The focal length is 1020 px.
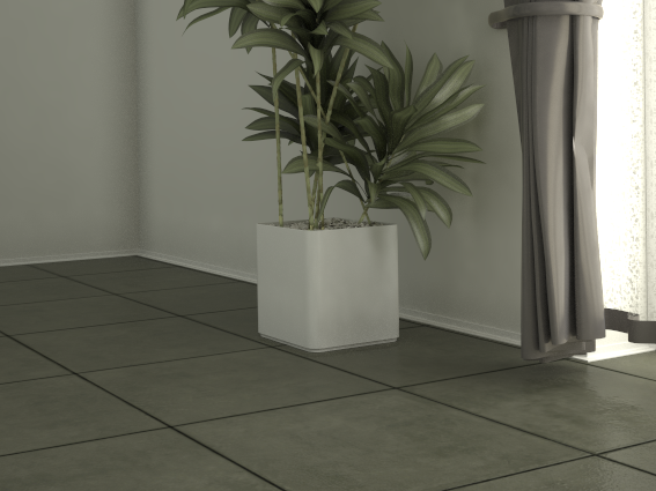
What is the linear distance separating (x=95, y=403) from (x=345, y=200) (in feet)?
5.25

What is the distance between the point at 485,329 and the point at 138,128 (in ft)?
8.78

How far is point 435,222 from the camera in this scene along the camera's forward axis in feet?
11.1

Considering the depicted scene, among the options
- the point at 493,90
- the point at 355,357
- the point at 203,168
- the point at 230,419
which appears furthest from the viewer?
the point at 203,168

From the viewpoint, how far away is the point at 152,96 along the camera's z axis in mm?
5129

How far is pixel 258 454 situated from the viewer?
2065 mm

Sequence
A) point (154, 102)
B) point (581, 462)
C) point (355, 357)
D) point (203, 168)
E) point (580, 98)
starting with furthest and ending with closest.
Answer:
point (154, 102)
point (203, 168)
point (355, 357)
point (580, 98)
point (581, 462)

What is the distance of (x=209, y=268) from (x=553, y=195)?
8.02ft

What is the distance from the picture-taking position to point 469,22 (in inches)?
125

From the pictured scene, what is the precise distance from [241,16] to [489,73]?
91cm

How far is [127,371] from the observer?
109 inches

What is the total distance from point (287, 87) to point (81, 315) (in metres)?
1.09

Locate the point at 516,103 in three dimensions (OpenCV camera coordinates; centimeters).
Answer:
(51, -39, 284)

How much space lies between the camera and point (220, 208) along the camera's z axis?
4604mm

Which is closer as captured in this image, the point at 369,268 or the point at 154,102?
the point at 369,268

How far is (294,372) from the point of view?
2751 millimetres

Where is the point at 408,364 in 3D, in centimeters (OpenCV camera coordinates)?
(22, 32, 285)

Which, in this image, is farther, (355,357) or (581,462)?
(355,357)

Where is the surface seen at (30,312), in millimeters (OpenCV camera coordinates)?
(-1076, 246, 3651)

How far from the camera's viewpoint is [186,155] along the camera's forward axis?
15.9 feet

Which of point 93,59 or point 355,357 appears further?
point 93,59

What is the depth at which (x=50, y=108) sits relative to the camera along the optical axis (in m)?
5.03

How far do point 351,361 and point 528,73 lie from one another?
3.04 feet
